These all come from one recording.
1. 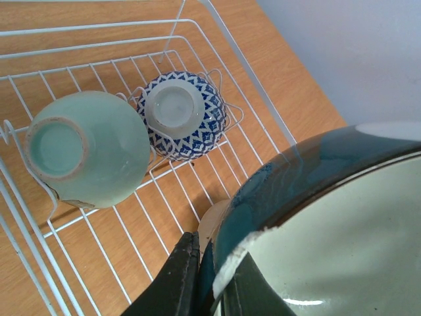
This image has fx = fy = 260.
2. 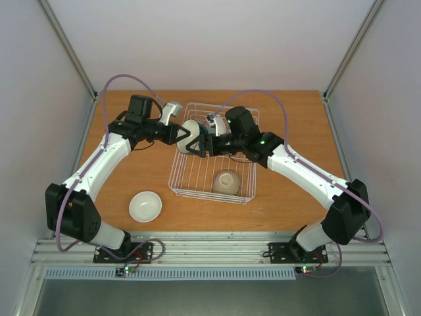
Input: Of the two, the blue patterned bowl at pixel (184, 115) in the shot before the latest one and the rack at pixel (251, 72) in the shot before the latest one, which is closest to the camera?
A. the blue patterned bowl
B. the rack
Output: A. the blue patterned bowl
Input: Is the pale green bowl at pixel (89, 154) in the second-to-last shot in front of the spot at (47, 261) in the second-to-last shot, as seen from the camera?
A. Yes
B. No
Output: A. Yes
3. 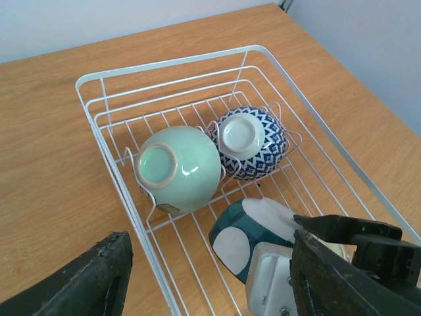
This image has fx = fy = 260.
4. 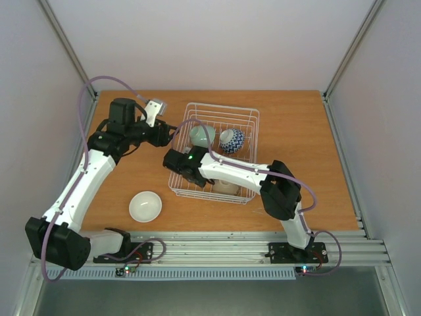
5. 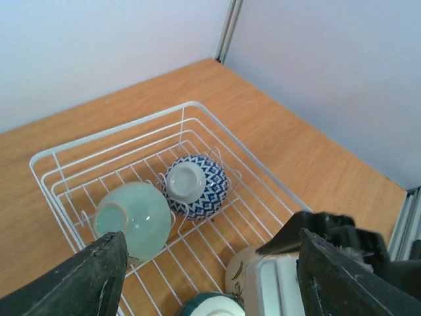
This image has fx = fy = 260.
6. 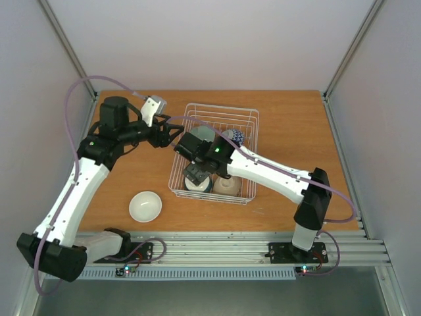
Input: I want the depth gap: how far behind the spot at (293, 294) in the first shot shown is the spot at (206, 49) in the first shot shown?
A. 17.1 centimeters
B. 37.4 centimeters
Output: B. 37.4 centimeters
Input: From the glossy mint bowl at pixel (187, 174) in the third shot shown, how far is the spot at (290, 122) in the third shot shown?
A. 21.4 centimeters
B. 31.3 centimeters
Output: B. 31.3 centimeters
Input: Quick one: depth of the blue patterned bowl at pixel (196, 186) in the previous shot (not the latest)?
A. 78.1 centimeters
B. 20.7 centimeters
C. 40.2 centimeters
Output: C. 40.2 centimeters
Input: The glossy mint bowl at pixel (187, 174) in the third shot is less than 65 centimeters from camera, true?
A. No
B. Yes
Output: B. Yes
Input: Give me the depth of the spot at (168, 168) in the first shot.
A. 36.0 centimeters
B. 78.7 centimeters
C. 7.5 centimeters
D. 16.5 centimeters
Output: A. 36.0 centimeters
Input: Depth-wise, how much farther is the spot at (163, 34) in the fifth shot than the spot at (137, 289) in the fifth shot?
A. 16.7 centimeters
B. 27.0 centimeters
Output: B. 27.0 centimeters
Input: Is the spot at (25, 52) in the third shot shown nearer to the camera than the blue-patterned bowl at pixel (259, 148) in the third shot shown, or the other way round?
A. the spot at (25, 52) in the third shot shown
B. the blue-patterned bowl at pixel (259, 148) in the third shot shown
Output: B. the blue-patterned bowl at pixel (259, 148) in the third shot shown
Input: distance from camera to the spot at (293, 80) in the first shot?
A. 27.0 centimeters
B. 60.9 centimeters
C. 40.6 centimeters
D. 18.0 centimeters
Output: B. 60.9 centimeters
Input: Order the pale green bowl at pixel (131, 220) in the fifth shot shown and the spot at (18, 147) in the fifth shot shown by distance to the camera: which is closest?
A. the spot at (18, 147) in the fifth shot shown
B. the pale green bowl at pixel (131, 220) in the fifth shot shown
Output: B. the pale green bowl at pixel (131, 220) in the fifth shot shown
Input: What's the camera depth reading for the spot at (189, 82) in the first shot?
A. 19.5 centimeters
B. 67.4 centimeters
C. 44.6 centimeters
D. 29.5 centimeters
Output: D. 29.5 centimeters
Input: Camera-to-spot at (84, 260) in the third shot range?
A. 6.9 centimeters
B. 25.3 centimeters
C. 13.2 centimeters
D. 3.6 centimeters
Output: A. 6.9 centimeters
